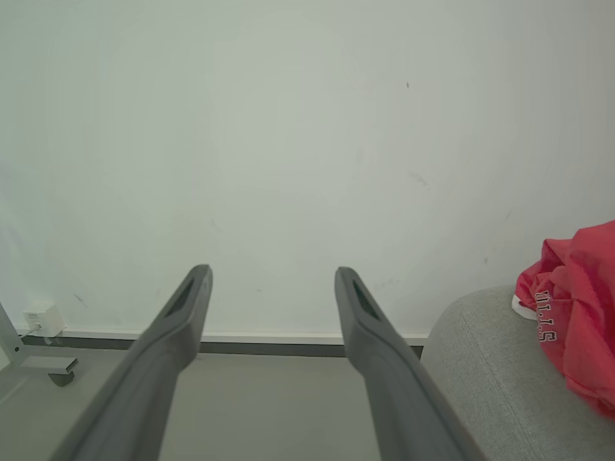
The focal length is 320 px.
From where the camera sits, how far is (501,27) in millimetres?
517

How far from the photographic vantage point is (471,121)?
567 mm

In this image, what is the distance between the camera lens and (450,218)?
0.63 meters

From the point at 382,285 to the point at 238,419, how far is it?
0.43 metres

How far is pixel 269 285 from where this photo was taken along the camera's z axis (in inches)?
28.86

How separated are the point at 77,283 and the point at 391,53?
928mm

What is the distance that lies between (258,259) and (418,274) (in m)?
0.35

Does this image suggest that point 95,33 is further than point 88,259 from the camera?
No

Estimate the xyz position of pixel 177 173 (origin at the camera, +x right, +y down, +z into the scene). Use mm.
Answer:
(-279, -124, 659)

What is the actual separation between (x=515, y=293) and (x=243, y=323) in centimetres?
60.0

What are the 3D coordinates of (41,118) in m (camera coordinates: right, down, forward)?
(-0.589, -0.251, 0.648)

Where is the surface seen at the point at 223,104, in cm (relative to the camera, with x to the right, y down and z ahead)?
(-16.1, -24.0, 60.1)

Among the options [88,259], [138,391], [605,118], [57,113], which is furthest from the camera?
[88,259]

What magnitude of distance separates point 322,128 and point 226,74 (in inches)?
7.94

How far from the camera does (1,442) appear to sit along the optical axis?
0.59 m

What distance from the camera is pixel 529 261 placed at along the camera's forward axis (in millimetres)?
641

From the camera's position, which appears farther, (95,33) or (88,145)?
(88,145)

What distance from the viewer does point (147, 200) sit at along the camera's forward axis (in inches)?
27.21

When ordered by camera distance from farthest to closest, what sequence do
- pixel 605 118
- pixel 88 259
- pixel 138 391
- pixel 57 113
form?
1. pixel 88 259
2. pixel 57 113
3. pixel 605 118
4. pixel 138 391

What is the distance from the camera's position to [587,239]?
0.822ft

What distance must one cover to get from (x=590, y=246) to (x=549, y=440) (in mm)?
149

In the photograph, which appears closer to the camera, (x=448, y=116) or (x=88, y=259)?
(x=448, y=116)

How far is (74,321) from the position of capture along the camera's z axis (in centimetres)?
85.8
